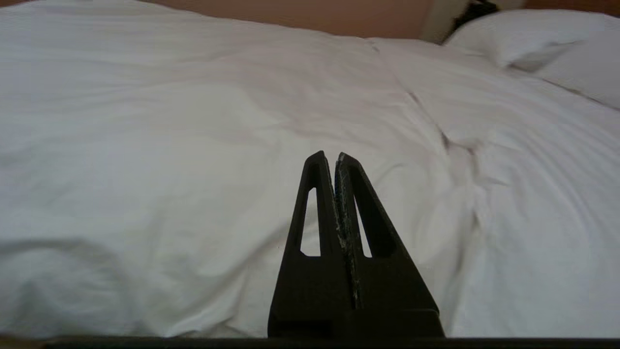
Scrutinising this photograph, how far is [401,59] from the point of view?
0.99m

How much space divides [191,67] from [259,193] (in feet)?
1.56

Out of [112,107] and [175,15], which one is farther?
[175,15]

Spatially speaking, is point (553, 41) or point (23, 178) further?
point (553, 41)

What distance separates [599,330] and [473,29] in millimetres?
1483

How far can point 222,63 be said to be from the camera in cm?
78.1

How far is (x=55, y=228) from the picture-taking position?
0.35 m

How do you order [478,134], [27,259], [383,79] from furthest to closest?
1. [383,79]
2. [478,134]
3. [27,259]

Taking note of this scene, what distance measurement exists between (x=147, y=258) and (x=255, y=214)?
12.9cm

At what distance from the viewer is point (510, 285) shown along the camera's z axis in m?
0.34

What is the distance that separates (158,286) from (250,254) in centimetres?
10.8

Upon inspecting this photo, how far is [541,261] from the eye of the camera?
0.34 m

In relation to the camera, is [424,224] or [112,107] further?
[112,107]

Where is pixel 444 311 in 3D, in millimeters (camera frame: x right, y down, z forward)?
(153, 155, 358)

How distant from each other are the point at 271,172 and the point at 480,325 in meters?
0.30

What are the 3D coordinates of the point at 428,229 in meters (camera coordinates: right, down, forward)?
(0.140, 0.063, 0.374)

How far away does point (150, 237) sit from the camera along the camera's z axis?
35.3cm

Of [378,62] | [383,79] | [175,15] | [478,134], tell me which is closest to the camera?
[478,134]

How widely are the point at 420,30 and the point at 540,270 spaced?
255.2 centimetres

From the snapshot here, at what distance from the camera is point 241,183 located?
15.53 inches

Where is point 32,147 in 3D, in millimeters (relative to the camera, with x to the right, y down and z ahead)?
(-363, -39, 401)

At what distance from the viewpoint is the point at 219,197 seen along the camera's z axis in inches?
14.99

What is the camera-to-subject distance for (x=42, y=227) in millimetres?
355
